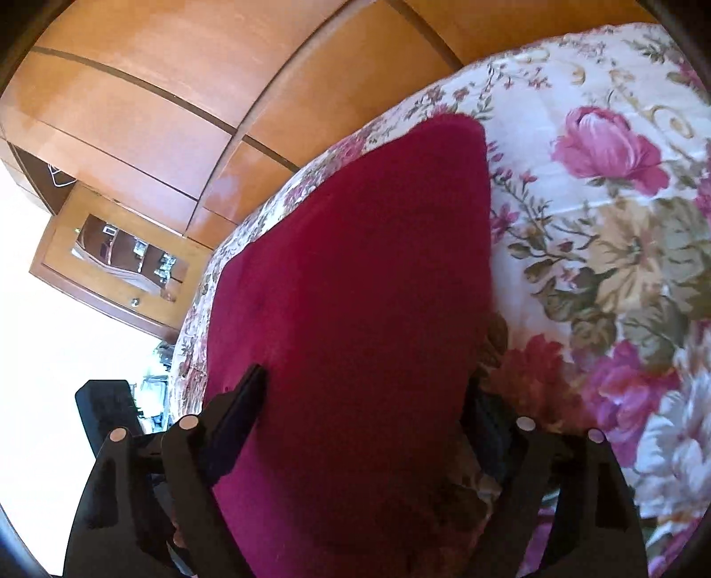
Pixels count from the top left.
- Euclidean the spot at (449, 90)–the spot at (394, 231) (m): 0.193
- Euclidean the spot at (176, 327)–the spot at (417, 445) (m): 2.389
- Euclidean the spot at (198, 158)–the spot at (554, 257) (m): 0.651
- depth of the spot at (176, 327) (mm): 1928
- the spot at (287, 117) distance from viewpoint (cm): 37.9
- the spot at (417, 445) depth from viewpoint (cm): 8.4
